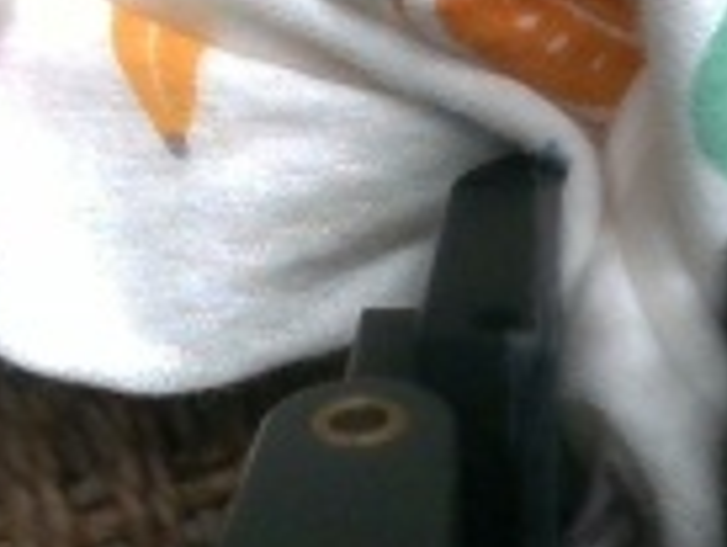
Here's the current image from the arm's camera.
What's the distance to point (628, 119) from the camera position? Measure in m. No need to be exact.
About 0.10 m.

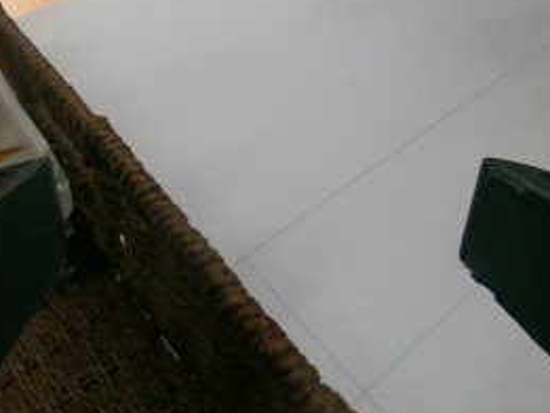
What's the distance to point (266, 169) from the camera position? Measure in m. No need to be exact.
About 0.29 m.

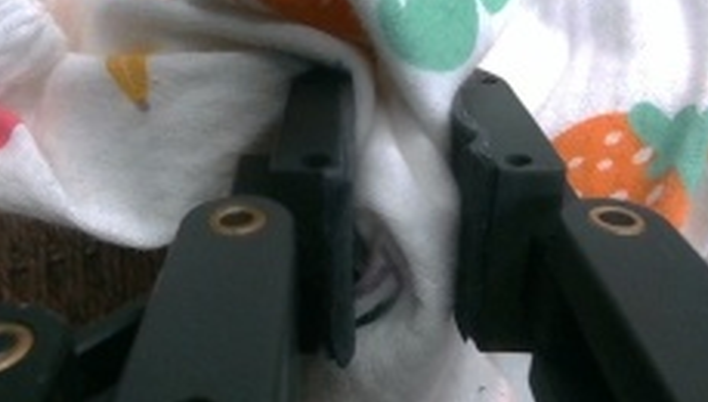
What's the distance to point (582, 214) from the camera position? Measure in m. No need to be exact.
About 0.08 m.

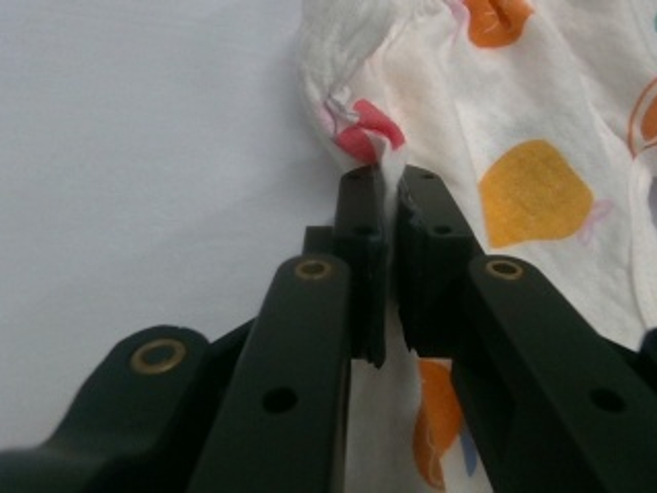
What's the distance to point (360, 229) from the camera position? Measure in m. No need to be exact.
About 0.09 m.

